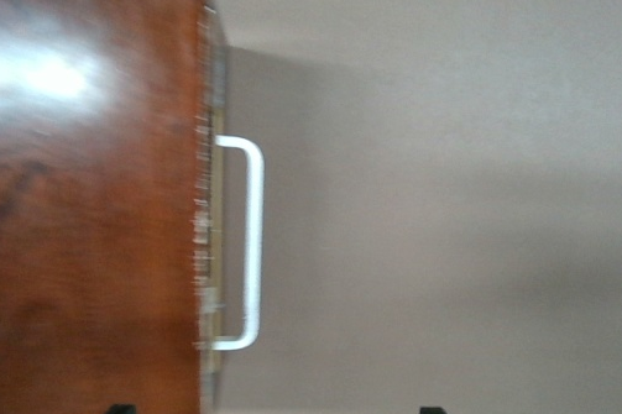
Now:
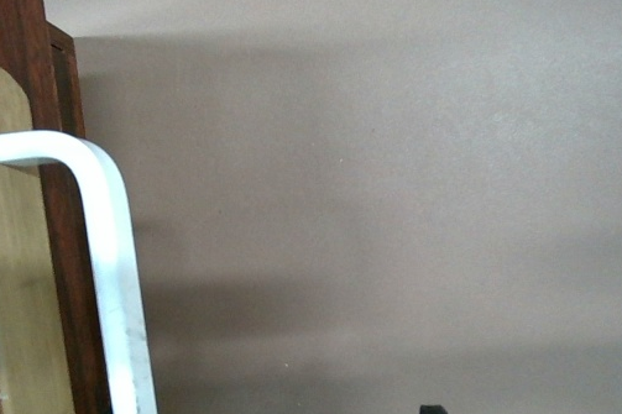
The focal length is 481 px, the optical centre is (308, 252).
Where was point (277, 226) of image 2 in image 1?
[332, 175]
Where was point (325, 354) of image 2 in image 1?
[346, 245]
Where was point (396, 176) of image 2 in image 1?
[397, 158]
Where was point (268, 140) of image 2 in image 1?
[335, 128]
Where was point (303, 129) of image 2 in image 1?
[354, 125]
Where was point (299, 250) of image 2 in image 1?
[342, 189]
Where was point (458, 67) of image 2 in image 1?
[436, 108]
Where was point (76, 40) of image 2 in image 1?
[232, 48]
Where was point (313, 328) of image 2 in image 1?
[342, 231]
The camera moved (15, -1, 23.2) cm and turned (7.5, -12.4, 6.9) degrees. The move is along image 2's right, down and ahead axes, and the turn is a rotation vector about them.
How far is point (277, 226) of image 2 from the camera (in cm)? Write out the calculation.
Same point in image 1: (332, 175)
Lens distortion: small
Corrected for the turn = (332, 175) rotated by (-7.5, 12.4, -6.9) degrees = (432, 228)
Shift in x = 432 - 277 = 155 px
Pixels from centre = 432 - 308 = 124 px
Depth = (focal length · move right - pixels from centre · move ahead) / shift = (481 · 15 - 124 · 23.2) / 155 = (7215 - 2876.8) / 155 = 4338.2 / 155 = 28.0 cm
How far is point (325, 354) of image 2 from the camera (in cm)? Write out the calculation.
Same point in image 1: (346, 245)
Lens distortion: small
Corrected for the turn = (346, 245) rotated by (-7.5, 12.4, -6.9) degrees = (457, 298)
Shift in x = 457 - 325 = 132 px
Pixels from centre = 457 - 308 = 149 px
Depth = (focal length · move right - pixels from centre · move ahead) / shift = (481 · 15 - 149 · 23.2) / 132 = (7215 - 3456.8) / 132 = 3758.2 / 132 = 28.5 cm
